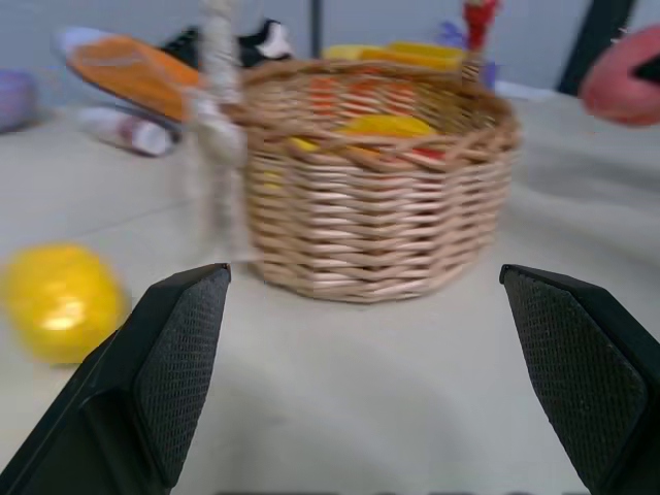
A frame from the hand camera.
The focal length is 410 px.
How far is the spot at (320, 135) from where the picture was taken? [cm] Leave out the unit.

19.1

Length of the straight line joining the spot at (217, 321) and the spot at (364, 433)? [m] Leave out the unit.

0.106

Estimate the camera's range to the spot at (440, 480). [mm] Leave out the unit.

154

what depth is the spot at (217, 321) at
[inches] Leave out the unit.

3.7

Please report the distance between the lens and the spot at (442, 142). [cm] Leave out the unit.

19.7

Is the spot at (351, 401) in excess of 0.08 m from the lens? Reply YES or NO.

YES

